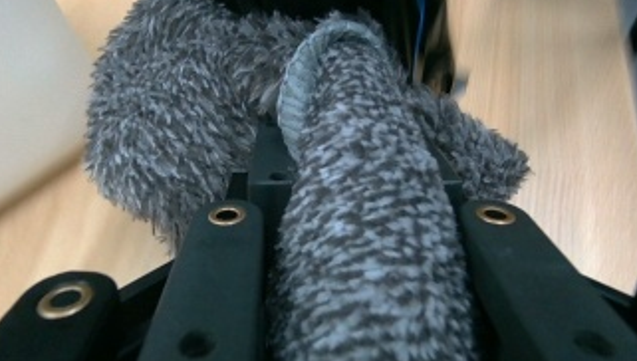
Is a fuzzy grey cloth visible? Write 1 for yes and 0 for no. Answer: 1
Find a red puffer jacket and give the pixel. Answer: No red puffer jacket visible.
